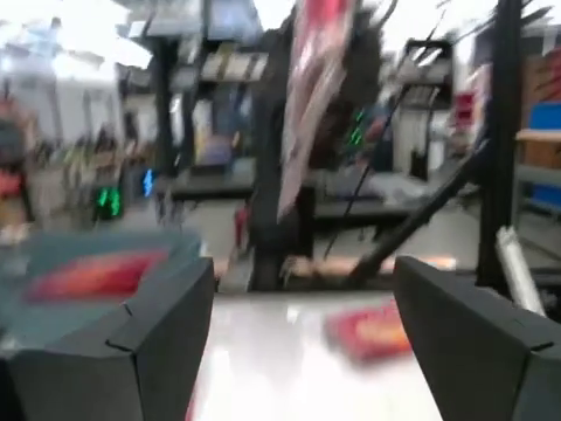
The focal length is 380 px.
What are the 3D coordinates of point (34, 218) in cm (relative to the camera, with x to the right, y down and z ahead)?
(-296.9, 9.2, 446.7)

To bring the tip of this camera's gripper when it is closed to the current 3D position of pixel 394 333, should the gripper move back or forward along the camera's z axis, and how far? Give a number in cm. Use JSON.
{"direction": "forward", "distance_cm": 36.0}

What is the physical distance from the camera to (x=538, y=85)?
3.31 meters

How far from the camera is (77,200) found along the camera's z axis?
479.0 centimetres

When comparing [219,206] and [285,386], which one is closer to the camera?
[285,386]

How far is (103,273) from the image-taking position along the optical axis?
0.51 meters

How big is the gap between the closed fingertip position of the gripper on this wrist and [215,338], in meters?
0.43

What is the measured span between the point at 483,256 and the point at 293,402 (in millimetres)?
399

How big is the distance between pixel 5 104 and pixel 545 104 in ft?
18.43

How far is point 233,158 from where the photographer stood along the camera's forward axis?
1048mm

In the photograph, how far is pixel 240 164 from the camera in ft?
3.46

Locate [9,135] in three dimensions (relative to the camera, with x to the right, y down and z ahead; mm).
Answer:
(-3066, -854, 4189)

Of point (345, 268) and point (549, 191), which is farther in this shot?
point (549, 191)

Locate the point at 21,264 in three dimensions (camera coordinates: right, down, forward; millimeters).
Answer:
(-377, 79, 537)

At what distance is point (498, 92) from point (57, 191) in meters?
5.17

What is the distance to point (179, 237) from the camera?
2.013 ft

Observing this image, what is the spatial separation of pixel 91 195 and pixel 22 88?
1537 millimetres

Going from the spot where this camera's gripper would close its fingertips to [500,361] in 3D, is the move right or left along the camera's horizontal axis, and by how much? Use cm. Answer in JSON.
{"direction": "right", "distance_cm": 3.1}

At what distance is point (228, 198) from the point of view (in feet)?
3.28

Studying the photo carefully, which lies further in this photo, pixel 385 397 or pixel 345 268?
pixel 345 268

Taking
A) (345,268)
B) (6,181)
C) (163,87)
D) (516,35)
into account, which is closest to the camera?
(516,35)

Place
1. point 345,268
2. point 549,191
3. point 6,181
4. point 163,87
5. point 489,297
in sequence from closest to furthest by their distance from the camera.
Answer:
point 489,297 < point 345,268 < point 163,87 < point 549,191 < point 6,181

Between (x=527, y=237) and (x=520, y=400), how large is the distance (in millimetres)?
3719

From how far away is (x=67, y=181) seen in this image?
4.74 meters

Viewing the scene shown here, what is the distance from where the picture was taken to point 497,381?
6.7 centimetres

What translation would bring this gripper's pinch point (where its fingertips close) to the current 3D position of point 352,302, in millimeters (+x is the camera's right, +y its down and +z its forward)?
(104, 123, 481)

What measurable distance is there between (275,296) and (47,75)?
5.36 meters
